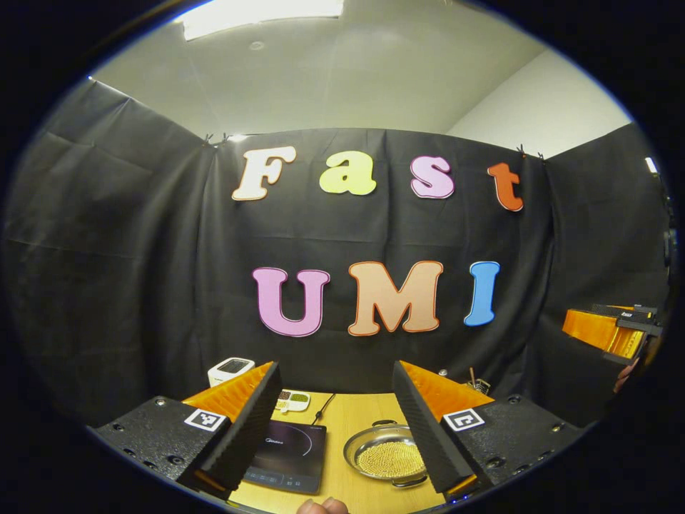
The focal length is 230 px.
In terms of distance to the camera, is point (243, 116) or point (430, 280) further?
point (243, 116)

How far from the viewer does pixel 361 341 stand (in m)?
0.777

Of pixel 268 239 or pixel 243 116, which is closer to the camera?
pixel 268 239

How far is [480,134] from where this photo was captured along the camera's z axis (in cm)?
112.8

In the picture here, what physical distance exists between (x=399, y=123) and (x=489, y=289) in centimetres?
194.4

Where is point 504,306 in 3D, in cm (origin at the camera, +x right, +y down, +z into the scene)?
(65.1, 22.2, 72.6)

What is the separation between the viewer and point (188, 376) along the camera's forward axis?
67.6 cm

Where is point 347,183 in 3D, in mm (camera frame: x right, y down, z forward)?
(19, -324, 848)

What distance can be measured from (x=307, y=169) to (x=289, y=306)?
24.79 inches

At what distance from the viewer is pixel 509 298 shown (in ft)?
2.366

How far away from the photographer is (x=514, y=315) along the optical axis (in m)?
0.701

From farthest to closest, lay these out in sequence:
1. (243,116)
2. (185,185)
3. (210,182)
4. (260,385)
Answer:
(243,116)
(210,182)
(185,185)
(260,385)

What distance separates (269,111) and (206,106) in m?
0.692

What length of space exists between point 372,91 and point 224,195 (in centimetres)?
158.3

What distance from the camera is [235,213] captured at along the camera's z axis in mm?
877

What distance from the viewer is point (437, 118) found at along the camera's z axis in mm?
1610

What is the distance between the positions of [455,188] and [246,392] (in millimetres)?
942

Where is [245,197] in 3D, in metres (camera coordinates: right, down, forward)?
(-0.419, -0.294, 0.893)

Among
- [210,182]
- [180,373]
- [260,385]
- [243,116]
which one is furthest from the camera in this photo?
[243,116]

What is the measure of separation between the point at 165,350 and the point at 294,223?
0.799 m

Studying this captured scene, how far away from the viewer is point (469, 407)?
0.074 metres

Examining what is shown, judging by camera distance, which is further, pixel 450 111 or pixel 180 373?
pixel 450 111

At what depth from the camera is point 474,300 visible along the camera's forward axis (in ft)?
2.439
